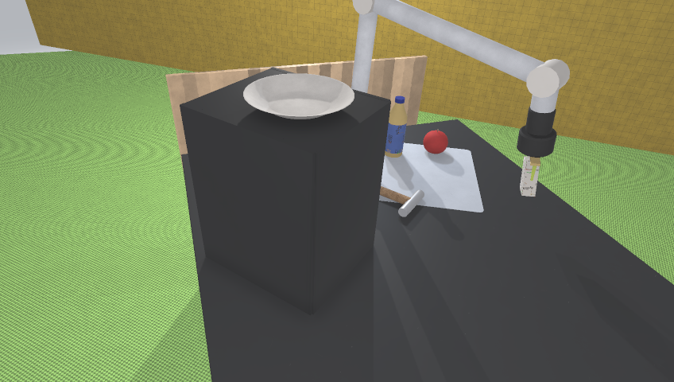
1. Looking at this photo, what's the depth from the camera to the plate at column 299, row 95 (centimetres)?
84.3
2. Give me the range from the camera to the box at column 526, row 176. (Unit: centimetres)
105.4
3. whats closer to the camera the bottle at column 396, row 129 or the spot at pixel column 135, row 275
bottle at column 396, row 129
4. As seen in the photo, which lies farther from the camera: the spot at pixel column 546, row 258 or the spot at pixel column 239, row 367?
spot at pixel column 546, row 258
